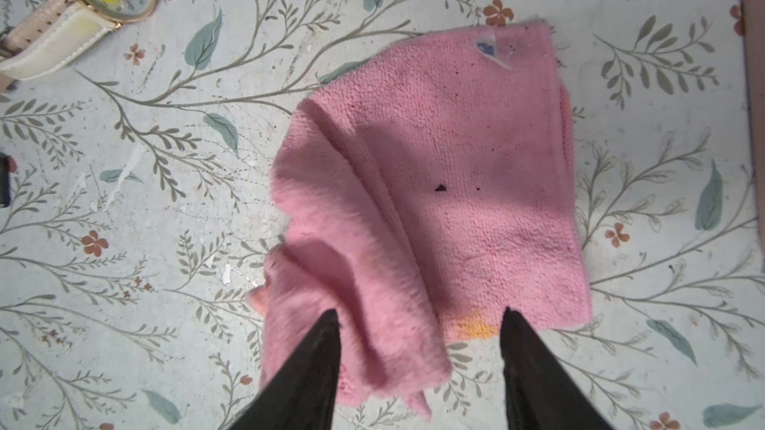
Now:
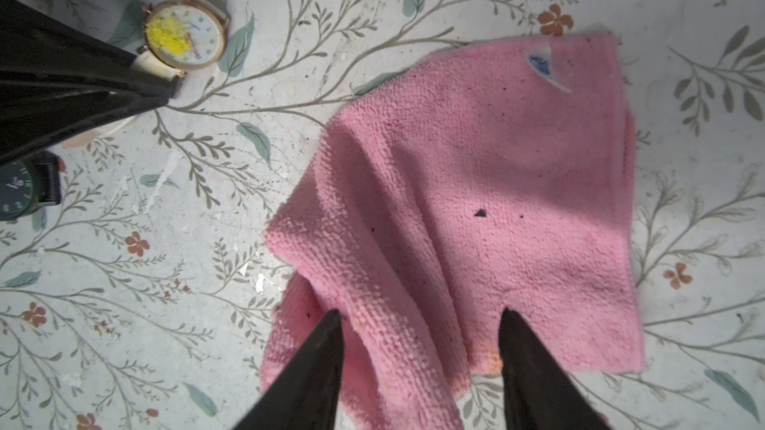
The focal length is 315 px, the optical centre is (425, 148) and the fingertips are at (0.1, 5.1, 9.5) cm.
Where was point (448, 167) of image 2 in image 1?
[409, 146]
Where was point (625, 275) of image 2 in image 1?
[571, 235]
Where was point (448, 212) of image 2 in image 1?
[411, 189]
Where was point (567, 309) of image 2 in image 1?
[522, 269]
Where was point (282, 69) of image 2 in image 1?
[249, 62]
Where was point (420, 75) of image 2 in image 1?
[380, 61]
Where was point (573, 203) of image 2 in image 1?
[522, 172]
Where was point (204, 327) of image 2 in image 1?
[167, 326]
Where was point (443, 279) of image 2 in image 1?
[411, 251]
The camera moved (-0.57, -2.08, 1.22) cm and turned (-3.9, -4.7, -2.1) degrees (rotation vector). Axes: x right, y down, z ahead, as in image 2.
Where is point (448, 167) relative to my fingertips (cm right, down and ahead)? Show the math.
Same point in image 1: (409, 146)
Lens distortion: small
With the camera's turn undone = (409, 146) rotated by (3.9, 4.7, 2.1) degrees = (435, 124)
Disparity in y = 124 - 167 = -43 px
Pixels from centre = 124 - 148 = -24 px
Depth = (focal length * move down - pixels from centre * move ahead) / disparity = (315 * (-2.08) - (-24) * 1.22) / (-43) = (-655.2 - (-29.28)) / (-43) = -625.92 / (-43) = 14.6 cm
Right of the camera = (x - centre x) * depth / focal length = (448 - 425) * 14.6 / 315 = 1.1 cm
Down from the camera = (y - centre y) * depth / focal length = (167 - 148) * 14.6 / 315 = 0.9 cm
From the fingertips = (right, down, depth) - fingertips = (1.1, 0.9, 14.6) - (0.1, 5.1, 9.5) = (1.0, -4.2, 5.1) cm
Between the fingers? no
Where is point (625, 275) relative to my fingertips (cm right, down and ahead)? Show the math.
Same point in image 1: (571, 235)
Lens distortion: small
With the camera's turn undone = (571, 235) rotated by (3.9, 4.7, 2.1) degrees = (598, 221)
Disparity in y = 221 - 275 = -54 px
Pixels from centre = 221 - 148 = 73 px
Depth = (focal length * move down - pixels from centre * move ahead) / disparity = (315 * (-2.08) - 73 * 1.22) / (-54) = (-655.2 - 89.06) / (-54) = -744.26 / (-54) = 13.8 cm
Right of the camera ≈ 8.8 cm
Down from the camera ≈ 5.2 cm
From the fingertips = (right, down, depth) - fingertips = (8.8, 5.2, 13.8) - (0.1, 5.1, 9.5) = (8.7, 0.1, 4.3) cm
Between the fingers? no
